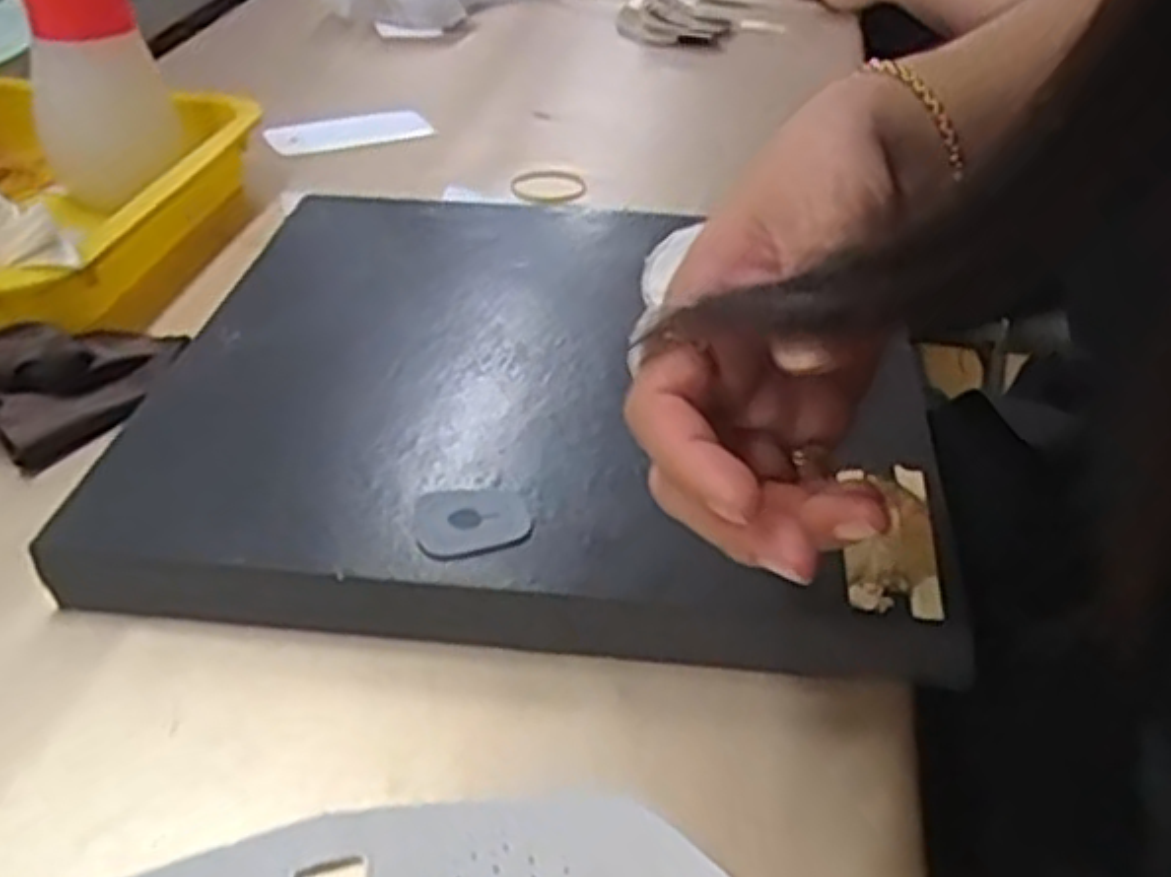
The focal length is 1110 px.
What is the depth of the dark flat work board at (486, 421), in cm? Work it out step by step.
Edges: (29, 545), (973, 634)
Real span ≈ 38.1 cm
Apparent span = √((973 − 29)² + (634 − 545)²) = 948 px
Depth = focal length × real span / apparent span = 1110 × 38.1 / 948 = 44.6 cm
